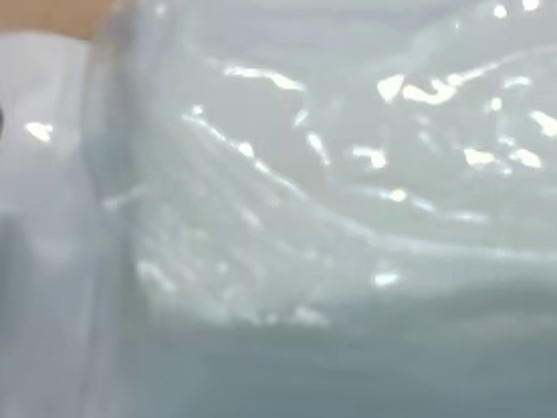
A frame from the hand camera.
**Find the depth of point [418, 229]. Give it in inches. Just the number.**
3.7

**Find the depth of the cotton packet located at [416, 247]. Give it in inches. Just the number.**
3.7

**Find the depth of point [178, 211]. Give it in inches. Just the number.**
3.8

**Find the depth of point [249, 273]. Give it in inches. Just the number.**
3.7

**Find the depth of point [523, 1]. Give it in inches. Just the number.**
4.3

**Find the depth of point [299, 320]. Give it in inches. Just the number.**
3.6

